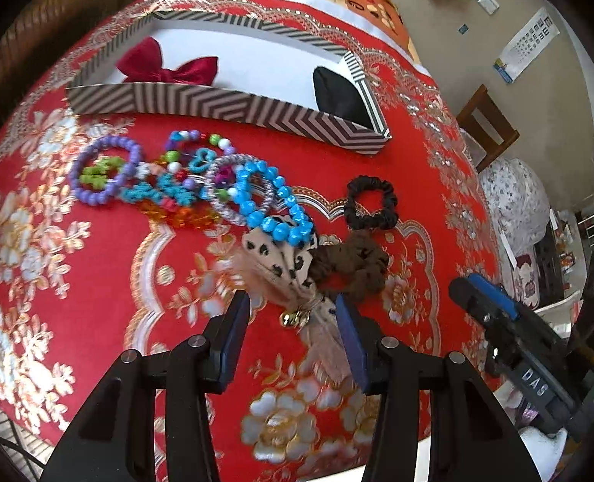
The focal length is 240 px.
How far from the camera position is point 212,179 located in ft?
0.491

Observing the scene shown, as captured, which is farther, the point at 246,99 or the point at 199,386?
the point at 246,99

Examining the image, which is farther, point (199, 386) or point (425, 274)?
point (425, 274)

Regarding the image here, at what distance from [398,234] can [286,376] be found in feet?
0.554

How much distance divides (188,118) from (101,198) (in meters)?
0.103

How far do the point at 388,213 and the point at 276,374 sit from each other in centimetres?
16.9

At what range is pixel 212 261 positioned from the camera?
0.482 ft

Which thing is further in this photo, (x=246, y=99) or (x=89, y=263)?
(x=246, y=99)

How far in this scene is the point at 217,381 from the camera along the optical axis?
2.46 inches

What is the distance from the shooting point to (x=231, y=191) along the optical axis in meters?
0.152

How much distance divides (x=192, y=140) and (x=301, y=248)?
120 mm

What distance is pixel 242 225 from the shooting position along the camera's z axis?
0.149 meters

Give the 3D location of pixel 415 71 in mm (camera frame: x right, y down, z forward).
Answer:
(298, -423, 420)

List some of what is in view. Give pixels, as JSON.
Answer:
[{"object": "leopard-print hair tie", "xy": [283, 260]}]

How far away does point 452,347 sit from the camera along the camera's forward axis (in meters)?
0.211

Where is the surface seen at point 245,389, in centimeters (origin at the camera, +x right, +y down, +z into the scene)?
(-3.2, 9.5, 12.7)

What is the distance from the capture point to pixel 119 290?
0.380ft

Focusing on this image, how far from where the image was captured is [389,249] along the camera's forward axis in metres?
0.211
